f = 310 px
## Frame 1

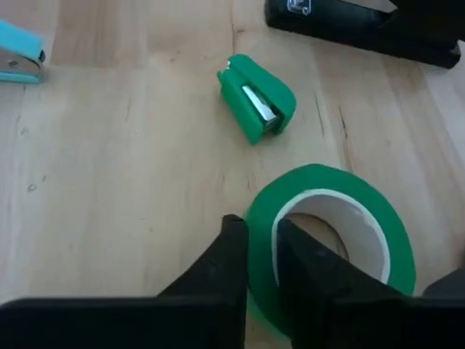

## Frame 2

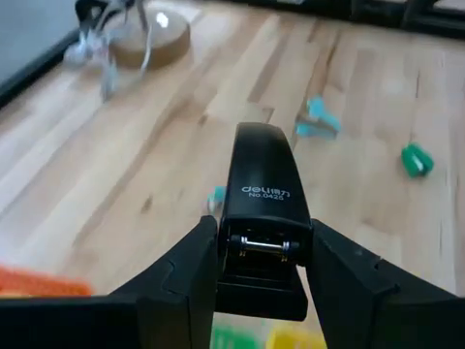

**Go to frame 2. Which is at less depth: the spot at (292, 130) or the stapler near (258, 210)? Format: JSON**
{"result": "stapler near (258, 210)"}

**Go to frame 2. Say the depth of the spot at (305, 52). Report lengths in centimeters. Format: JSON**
{"result_cm": 55.0}

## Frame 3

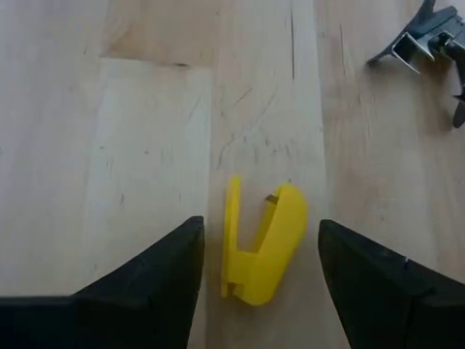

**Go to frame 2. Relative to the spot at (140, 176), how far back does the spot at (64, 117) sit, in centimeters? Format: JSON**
{"result_cm": 6.1}

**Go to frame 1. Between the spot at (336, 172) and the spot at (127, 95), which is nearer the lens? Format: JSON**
{"result": "spot at (336, 172)"}

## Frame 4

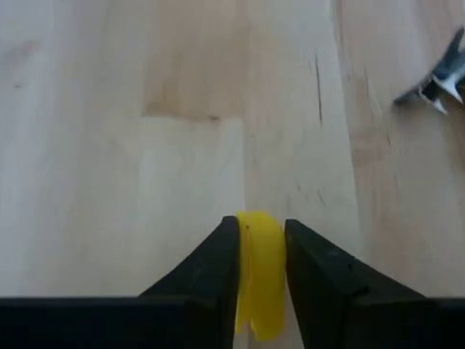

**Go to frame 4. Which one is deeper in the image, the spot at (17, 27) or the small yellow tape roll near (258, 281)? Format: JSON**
{"result": "spot at (17, 27)"}

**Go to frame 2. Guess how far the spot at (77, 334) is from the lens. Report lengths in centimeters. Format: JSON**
{"result_cm": 3.6}

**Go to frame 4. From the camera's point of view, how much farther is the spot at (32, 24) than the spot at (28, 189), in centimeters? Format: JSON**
{"result_cm": 2.6}

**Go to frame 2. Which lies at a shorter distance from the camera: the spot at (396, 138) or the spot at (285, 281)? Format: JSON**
{"result": "spot at (285, 281)"}

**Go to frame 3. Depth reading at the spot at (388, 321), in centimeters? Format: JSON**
{"result_cm": 6.6}

